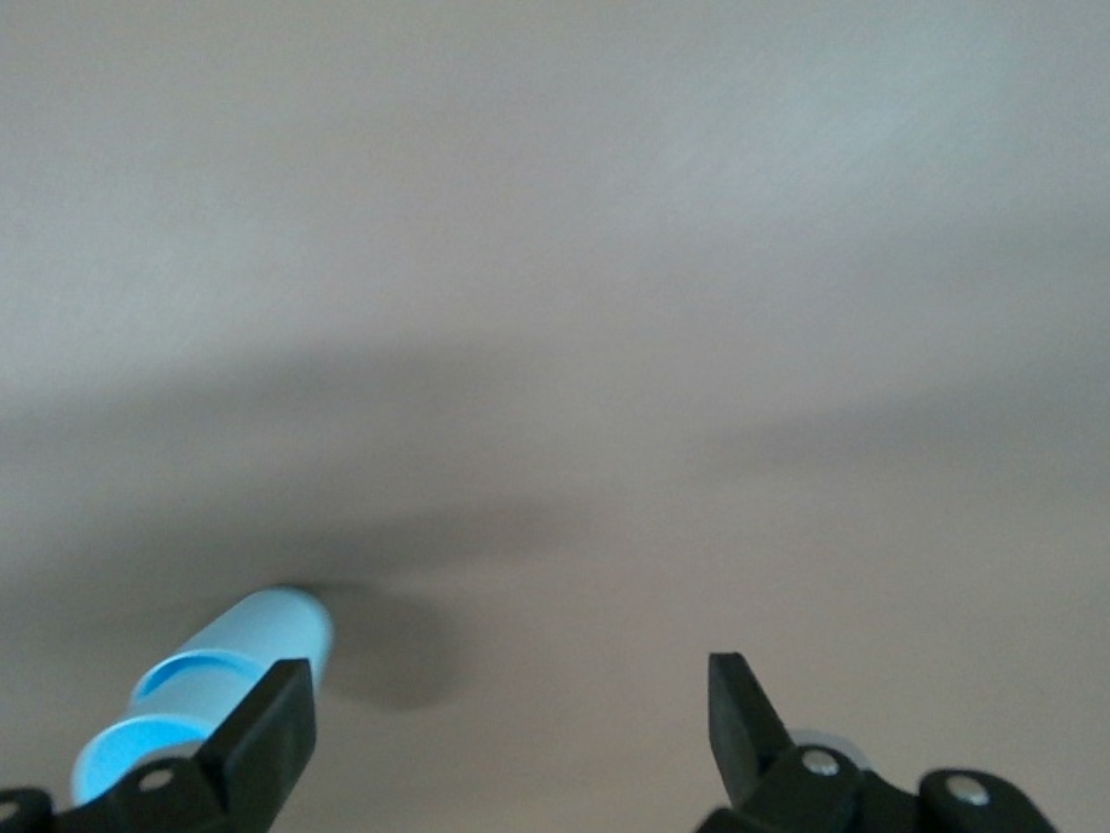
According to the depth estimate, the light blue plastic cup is 10.3 in from the camera.
